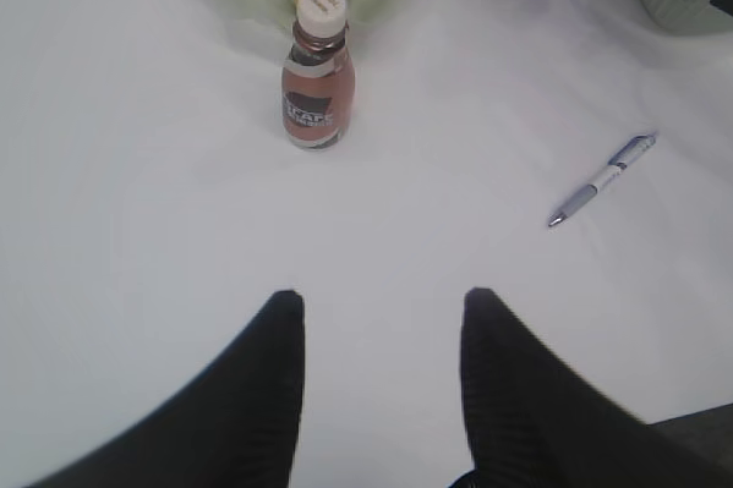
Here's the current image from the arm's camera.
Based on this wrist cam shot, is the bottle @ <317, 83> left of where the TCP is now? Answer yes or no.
yes
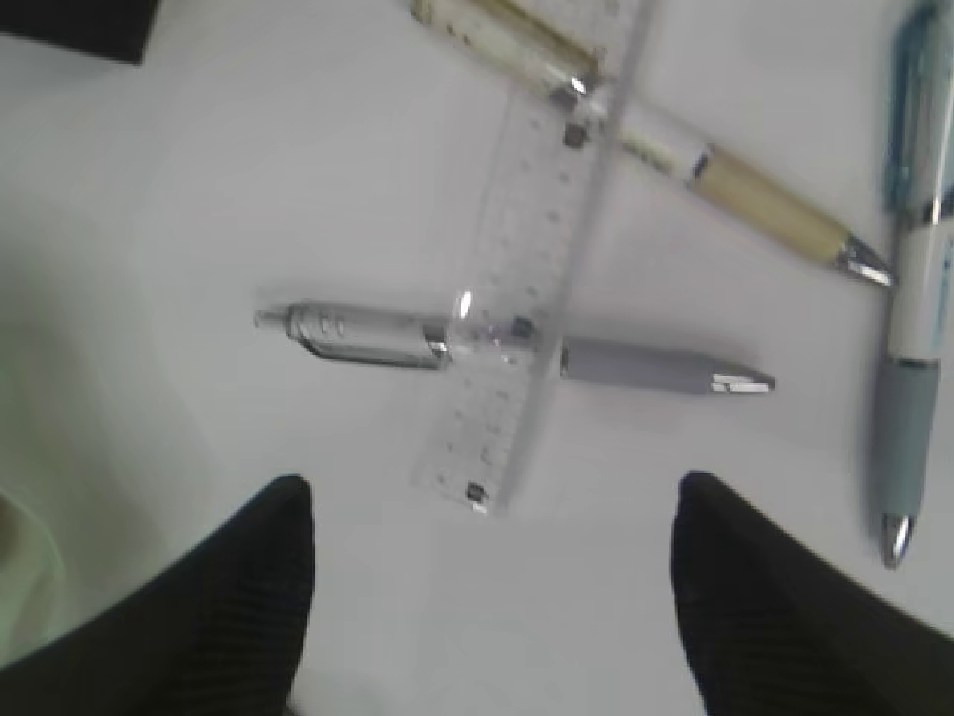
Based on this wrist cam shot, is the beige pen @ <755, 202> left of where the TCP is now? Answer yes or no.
no
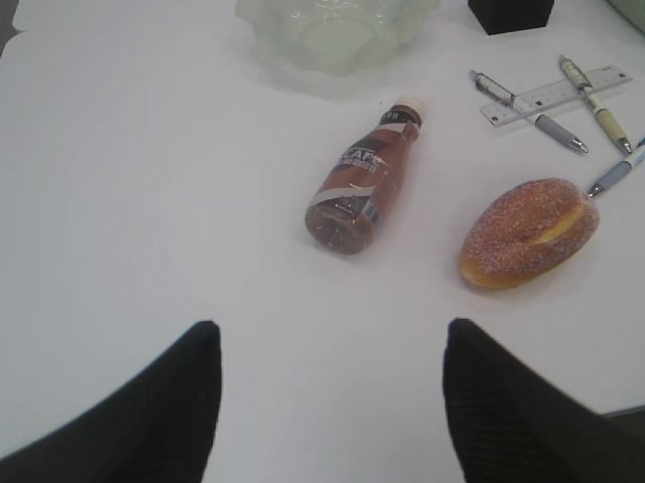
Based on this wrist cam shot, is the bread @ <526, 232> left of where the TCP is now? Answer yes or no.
no
